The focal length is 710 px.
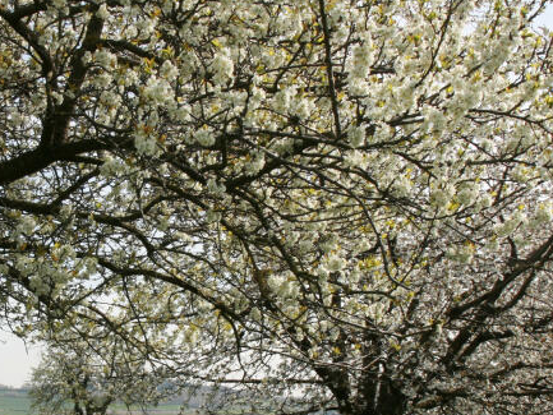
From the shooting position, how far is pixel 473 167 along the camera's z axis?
7909mm

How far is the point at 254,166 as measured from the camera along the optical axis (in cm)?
647

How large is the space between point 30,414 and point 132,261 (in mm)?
34774

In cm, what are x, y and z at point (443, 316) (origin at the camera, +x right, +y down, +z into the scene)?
(277, 186, 1237)

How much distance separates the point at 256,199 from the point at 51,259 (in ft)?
6.43

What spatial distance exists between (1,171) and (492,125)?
481cm

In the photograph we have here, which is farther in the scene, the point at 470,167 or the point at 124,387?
the point at 124,387

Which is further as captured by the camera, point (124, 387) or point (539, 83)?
point (124, 387)

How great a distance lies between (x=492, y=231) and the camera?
782cm

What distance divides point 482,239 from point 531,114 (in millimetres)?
1394

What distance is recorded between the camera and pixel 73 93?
6369mm

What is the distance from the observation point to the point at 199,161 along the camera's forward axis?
23.3ft

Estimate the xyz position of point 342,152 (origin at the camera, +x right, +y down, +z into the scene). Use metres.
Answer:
(0.56, -0.47, 6.61)

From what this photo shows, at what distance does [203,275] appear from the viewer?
791 centimetres

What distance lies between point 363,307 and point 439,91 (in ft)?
8.24

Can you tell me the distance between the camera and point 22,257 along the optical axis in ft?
20.3

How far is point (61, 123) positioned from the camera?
22.2 feet

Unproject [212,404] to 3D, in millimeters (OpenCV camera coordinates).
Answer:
(-1330, 4105, 14493)

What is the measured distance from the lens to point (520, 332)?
12963 mm

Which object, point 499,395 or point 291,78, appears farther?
point 499,395

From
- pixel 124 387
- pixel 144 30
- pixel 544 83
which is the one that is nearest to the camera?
pixel 144 30

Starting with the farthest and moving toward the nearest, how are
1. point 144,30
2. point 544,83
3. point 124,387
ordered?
point 124,387 > point 544,83 > point 144,30

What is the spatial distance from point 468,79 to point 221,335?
542 centimetres
